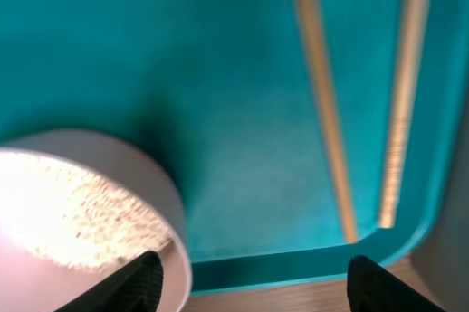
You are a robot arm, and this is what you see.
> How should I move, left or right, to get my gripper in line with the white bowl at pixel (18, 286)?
That's left.
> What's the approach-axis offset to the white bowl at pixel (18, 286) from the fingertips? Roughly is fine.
Estimated 2 in.
